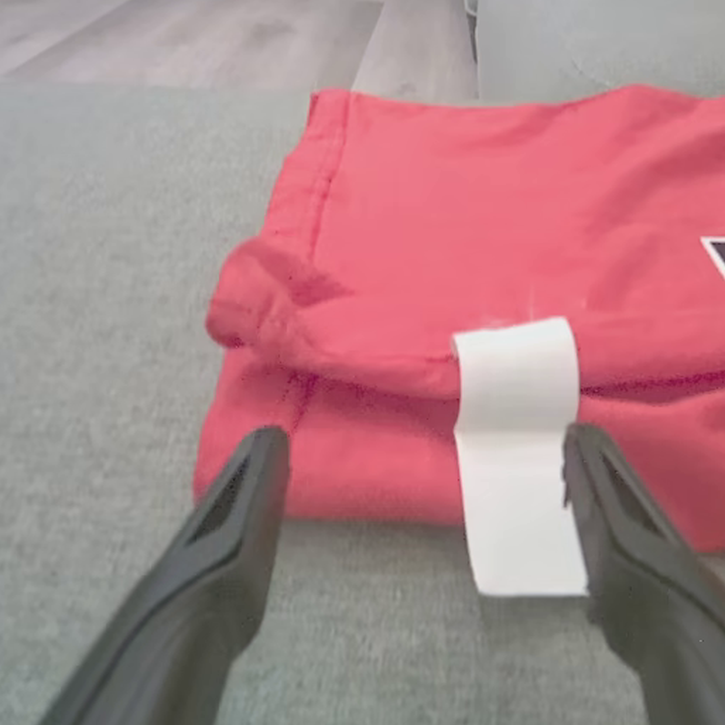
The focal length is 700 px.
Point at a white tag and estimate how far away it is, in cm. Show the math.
Pixel: (519, 362)
Edge pixels: (514, 327), (524, 595)
Apparent size = √((524 − 514)² + (595 − 327)²) = 268 px
Real size ≈ 5.4 cm
Depth = focal length × real size ÷ apparent size = 700 × 5.4 ÷ 268 = 14.1 cm
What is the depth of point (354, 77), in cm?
153.5
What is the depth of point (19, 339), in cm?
18.1
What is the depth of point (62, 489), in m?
0.146
